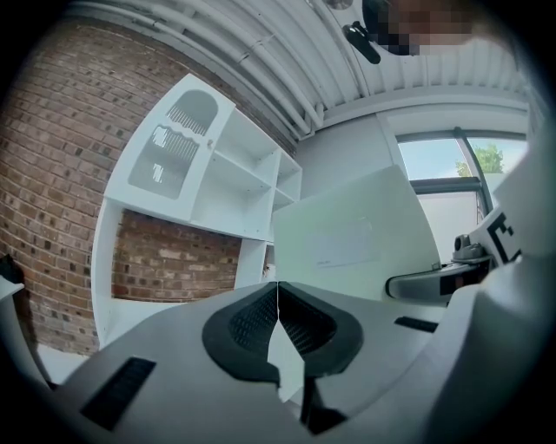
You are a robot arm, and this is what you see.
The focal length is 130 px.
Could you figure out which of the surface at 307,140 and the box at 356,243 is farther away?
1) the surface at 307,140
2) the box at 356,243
1
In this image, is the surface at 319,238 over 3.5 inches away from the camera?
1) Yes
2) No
1
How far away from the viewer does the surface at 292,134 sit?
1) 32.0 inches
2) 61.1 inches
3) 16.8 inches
2
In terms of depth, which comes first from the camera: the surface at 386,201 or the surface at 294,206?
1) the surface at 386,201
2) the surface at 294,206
1
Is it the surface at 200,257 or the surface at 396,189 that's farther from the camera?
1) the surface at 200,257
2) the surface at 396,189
1
